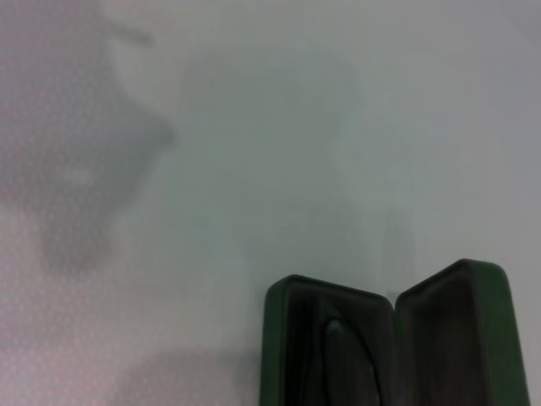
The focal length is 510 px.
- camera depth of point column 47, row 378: 15 cm
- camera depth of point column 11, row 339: 15 cm
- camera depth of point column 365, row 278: 23 cm
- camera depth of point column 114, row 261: 17 cm
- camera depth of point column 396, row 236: 26 cm
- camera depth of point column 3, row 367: 15 cm
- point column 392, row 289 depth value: 24 cm
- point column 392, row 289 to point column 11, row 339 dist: 16 cm
